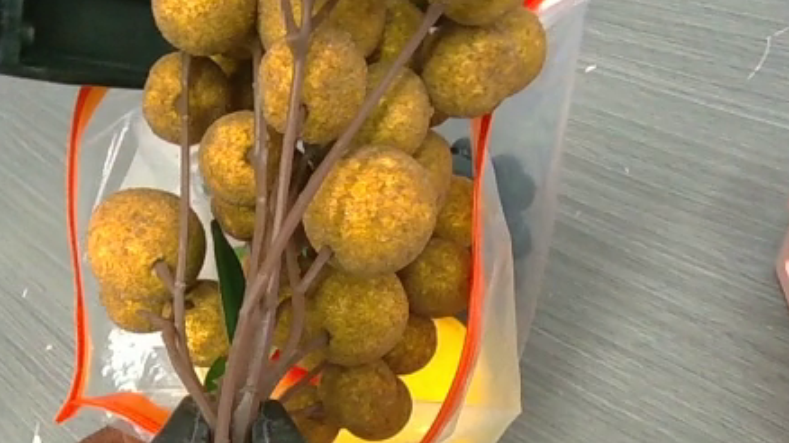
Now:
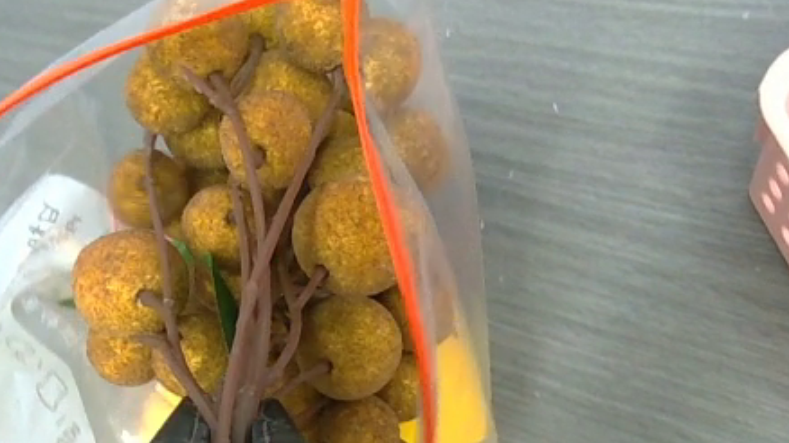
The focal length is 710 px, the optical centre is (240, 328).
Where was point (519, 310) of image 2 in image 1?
[560, 322]
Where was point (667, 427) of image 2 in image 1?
[666, 439]
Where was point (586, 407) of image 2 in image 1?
[600, 410]
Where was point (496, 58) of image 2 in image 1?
[585, 123]
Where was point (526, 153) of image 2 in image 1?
[594, 201]
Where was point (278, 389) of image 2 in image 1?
moved
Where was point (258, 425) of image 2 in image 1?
on the gripper
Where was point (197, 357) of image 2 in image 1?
moved
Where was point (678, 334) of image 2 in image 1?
[691, 366]
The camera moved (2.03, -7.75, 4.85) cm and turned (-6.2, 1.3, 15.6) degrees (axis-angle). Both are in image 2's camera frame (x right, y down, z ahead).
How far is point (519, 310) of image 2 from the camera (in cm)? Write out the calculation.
Same point in image 1: (560, 322)
Lens distortion: small
With the camera's turn undone = (560, 322) rotated by (6.2, -1.3, -15.6) degrees = (521, 162)
Disparity in y = 162 - 310 = -148 px
Pixels from centre = 162 - 328 = -166 px
Depth = (focal length · move down - pixels from centre · move ahead) / disparity = (710 · (-7.75) - (-166) · 4.85) / (-148) = (-5502.5 - (-805.1)) / (-148) = -4697.4 / (-148) = 31.7 cm
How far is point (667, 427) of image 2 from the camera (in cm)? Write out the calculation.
Same point in image 1: (666, 439)
Lens distortion: small
With the camera's turn undone = (666, 439) rotated by (6.2, -1.3, -15.6) degrees = (647, 247)
Disparity in y = 247 - 427 = -180 px
Pixels from centre = 247 - 328 = -81 px
Depth = (focal length · move down - pixels from centre · move ahead) / disparity = (710 · (-7.75) - (-81) · 4.85) / (-180) = (-5502.5 - (-392.85)) / (-180) = -5109.65 / (-180) = 28.4 cm
